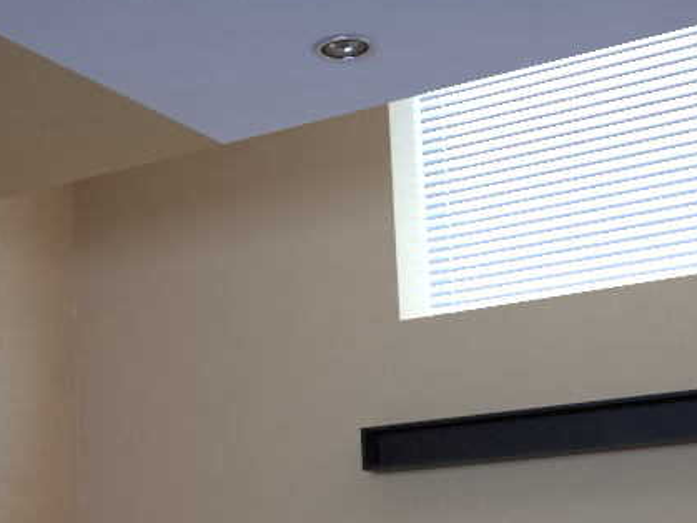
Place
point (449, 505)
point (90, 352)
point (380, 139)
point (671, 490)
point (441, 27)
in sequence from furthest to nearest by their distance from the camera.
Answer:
point (90, 352)
point (380, 139)
point (449, 505)
point (671, 490)
point (441, 27)

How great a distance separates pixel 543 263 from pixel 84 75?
3.07 meters

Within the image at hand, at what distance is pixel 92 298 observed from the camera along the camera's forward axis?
28.2ft

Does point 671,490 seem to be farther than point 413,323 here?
No

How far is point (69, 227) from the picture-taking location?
8.74m

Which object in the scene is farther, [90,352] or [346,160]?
[90,352]

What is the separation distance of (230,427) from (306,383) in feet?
1.70

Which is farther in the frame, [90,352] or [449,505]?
[90,352]

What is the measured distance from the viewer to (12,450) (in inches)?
312

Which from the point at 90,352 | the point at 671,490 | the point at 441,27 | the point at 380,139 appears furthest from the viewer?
the point at 90,352

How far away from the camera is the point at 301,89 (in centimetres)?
578

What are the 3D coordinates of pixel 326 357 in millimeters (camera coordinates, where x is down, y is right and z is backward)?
(502, -113, -7803)

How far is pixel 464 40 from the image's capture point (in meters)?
5.44

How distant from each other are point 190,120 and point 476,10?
4.49 ft

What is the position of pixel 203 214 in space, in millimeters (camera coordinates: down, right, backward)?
(-267, -814, -8347)

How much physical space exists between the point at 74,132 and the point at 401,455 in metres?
2.48

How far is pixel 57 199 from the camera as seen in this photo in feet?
28.5

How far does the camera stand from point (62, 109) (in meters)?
5.79

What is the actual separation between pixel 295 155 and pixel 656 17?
121 inches

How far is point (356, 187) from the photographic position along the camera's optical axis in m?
7.92

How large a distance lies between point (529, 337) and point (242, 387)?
1634 mm

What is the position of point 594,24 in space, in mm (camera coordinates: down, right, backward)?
(-807, 838, -5388)

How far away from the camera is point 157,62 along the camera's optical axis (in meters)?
5.41
